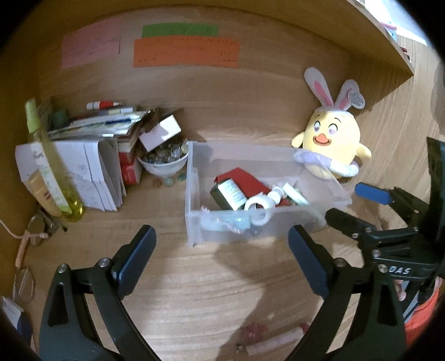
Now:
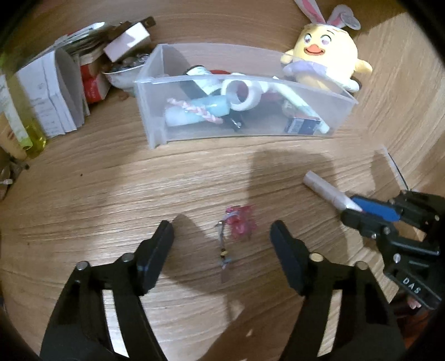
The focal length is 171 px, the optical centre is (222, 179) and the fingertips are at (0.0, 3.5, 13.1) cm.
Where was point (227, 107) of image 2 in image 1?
[249, 222]
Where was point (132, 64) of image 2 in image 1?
[167, 159]
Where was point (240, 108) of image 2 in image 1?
[258, 224]
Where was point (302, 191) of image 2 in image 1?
[298, 279]
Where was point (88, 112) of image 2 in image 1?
[125, 193]
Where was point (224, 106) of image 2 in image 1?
[247, 221]
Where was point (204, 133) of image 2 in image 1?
[229, 238]
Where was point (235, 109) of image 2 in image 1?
[254, 224]
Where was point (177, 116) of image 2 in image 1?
[210, 225]
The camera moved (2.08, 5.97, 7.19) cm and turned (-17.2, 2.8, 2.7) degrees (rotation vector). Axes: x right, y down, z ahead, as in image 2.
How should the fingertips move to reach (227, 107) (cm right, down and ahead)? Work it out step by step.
Same point in image 1: (249, 222)
Lens distortion: too large to triangulate
Depth ≈ 14.9 cm
Right of the camera ≈ 0.5 cm
Down from the camera ≈ -6.7 cm
From the fingertips = (right, down, depth) - fingertips = (0.5, -6.7, 14.9) - (0.0, 3.5, 13.1) = (0.5, -10.2, 1.8) cm
Between the fingers? no
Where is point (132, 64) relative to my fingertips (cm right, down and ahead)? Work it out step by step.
Same point in image 1: (167, 159)
Lens distortion: too large to triangulate
Depth ≈ 18.7 cm
Right of the camera ≈ -13.4 cm
Down from the camera ≈ -17.3 cm
From the fingertips = (right, down, depth) - fingertips = (-13.4, -17.3, 18.7) - (0.0, 3.5, 13.1) = (-13.4, -20.8, 5.6) cm
Between the fingers? no
